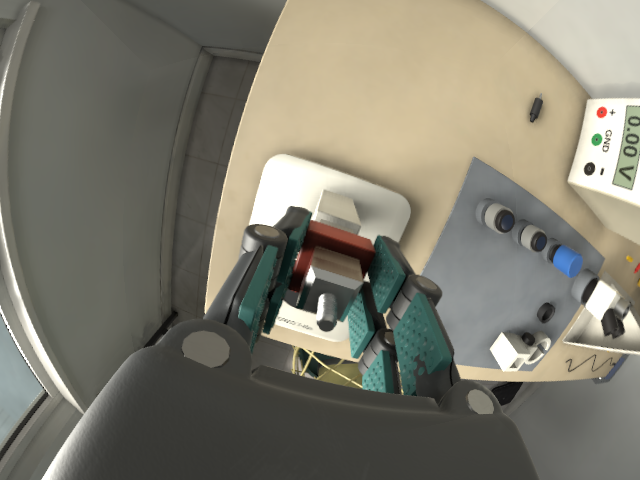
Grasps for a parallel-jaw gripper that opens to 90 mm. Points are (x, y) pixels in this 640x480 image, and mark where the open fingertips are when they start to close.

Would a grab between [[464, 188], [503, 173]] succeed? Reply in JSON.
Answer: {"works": false, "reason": "misses"}

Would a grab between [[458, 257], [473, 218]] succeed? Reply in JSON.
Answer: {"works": false, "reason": "misses"}

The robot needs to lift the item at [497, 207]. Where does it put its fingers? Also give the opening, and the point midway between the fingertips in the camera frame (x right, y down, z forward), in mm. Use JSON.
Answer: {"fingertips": [[482, 233], [498, 194]], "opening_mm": 53, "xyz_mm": [210, -32, 257]}

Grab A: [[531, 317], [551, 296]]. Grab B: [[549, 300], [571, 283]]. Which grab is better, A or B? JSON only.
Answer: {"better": "A", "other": "finger_hits_object"}

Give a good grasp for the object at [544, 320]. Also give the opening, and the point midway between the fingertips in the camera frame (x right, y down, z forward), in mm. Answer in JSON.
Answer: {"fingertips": [[532, 319], [555, 303]], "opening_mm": 62, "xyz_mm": [413, 131, 319]}

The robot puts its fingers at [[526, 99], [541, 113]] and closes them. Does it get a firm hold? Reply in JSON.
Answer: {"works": true}

